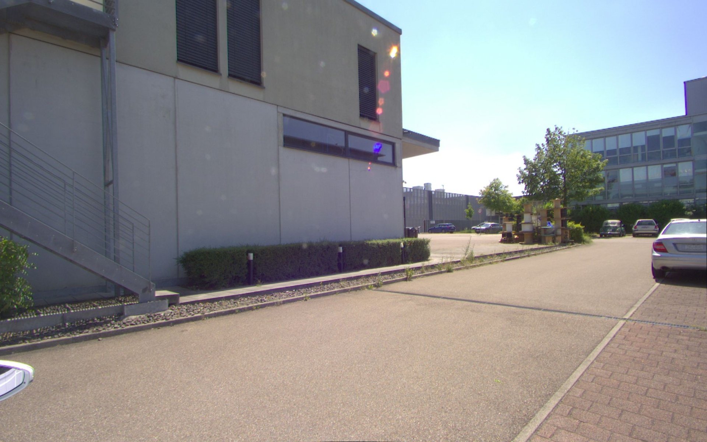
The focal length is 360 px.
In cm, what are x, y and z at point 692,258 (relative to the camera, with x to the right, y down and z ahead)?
(761, 65, 811)

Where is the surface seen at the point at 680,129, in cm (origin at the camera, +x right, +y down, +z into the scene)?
(3298, -954, 3652)

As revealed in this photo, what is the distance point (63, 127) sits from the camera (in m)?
7.17

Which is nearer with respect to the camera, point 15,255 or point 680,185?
point 15,255

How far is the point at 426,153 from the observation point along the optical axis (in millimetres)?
17272

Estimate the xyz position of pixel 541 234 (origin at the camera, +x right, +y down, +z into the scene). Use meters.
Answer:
(13.09, 0.47, 25.31)

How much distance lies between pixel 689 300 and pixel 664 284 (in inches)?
81.2

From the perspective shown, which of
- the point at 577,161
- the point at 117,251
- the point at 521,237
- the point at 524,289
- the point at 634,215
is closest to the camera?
the point at 117,251

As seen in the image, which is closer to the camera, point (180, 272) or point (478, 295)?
point (478, 295)

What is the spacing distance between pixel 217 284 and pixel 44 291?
10.1ft

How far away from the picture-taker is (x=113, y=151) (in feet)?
25.3

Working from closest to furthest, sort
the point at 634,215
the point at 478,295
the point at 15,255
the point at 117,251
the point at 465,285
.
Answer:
the point at 15,255 < the point at 117,251 < the point at 478,295 < the point at 465,285 < the point at 634,215

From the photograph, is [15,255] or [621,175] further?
[621,175]

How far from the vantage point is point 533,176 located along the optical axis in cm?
3487

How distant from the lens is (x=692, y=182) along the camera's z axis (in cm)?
3593

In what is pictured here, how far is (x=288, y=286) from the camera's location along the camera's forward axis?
813 cm

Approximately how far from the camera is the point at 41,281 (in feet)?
22.6

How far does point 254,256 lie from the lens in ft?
29.0

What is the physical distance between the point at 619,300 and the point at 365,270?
20.2 ft

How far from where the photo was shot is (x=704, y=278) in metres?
9.14

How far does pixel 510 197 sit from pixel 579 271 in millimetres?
36927

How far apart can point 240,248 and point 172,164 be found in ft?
8.31

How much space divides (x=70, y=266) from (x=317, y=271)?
5474 millimetres
